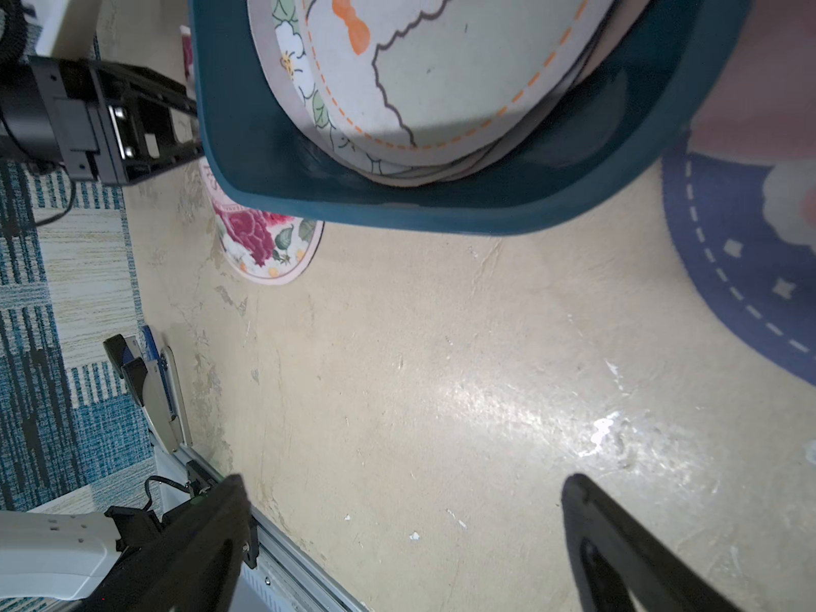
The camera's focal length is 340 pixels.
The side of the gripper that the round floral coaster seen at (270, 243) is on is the left.
